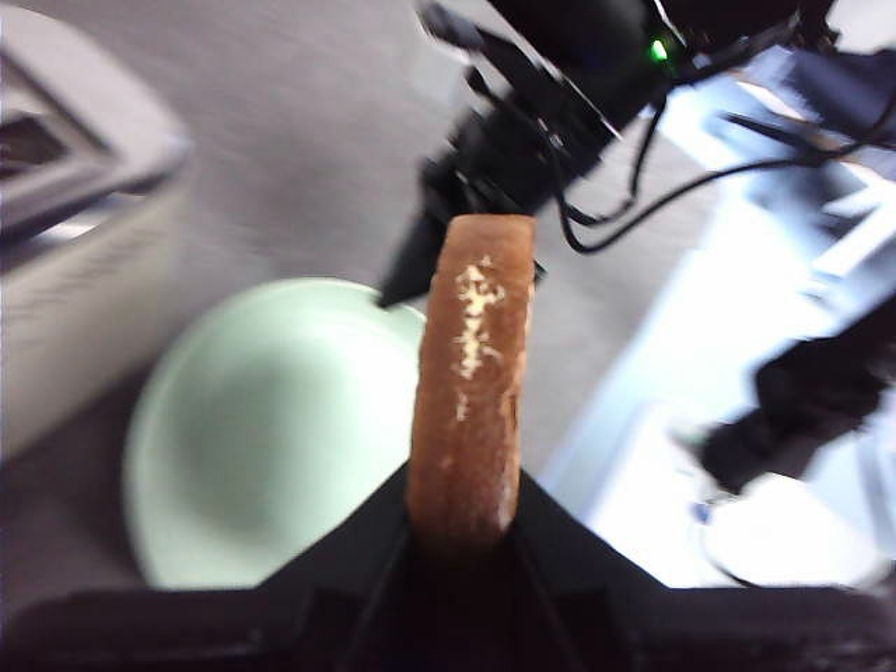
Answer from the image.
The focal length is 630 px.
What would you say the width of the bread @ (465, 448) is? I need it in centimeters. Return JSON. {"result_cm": 1.5}
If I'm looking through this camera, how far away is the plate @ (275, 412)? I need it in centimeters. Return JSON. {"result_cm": 42.2}
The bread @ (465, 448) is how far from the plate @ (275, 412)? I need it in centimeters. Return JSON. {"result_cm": 35.7}
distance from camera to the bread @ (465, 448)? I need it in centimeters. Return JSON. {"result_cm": 8.9}
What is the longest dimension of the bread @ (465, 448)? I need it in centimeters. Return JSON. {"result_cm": 5.4}
